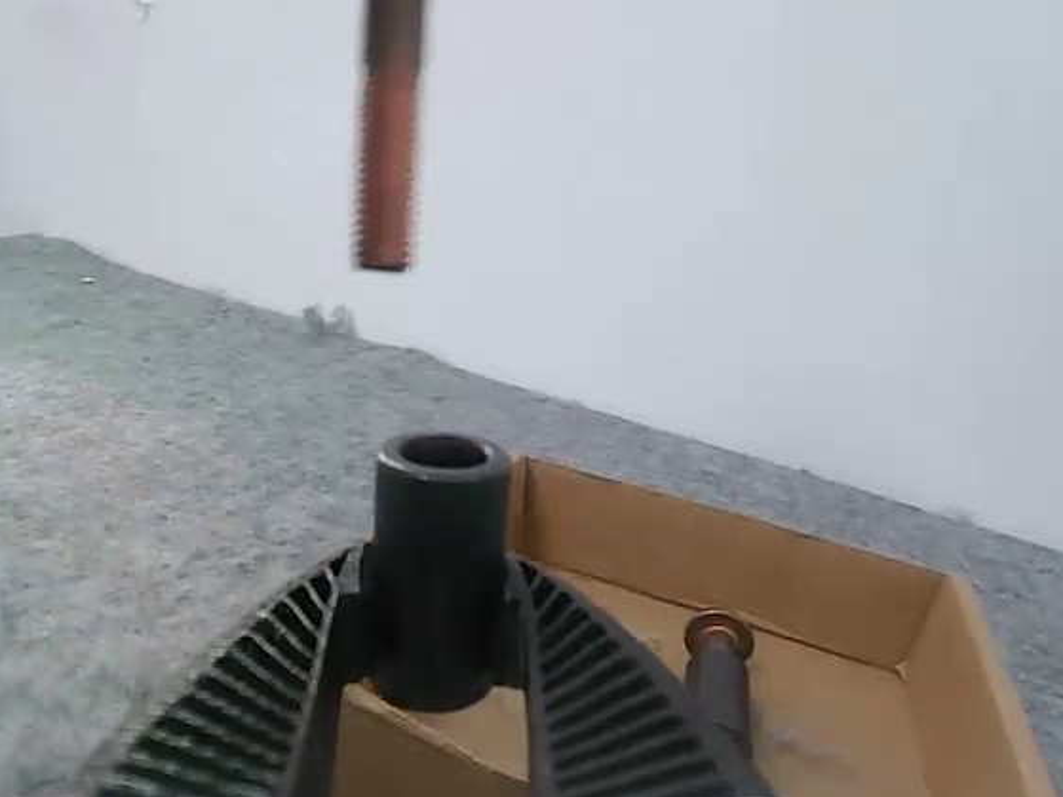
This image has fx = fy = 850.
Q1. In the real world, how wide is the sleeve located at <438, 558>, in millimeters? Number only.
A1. 20

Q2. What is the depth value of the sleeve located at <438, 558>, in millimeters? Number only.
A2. 112

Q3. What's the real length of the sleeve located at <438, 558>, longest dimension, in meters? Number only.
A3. 0.038

